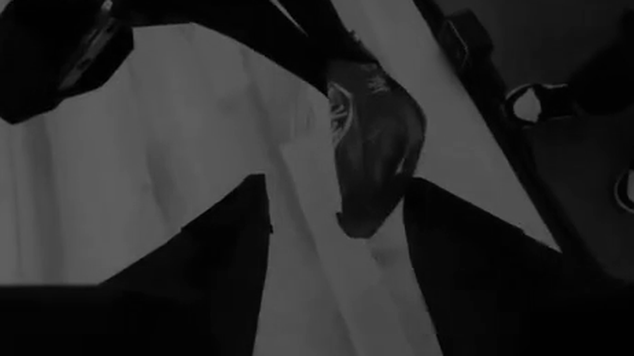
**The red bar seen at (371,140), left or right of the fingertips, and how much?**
right 0.8 cm

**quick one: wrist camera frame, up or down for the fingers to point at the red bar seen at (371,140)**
up

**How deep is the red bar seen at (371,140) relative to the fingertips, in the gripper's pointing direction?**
approximately 1.2 cm

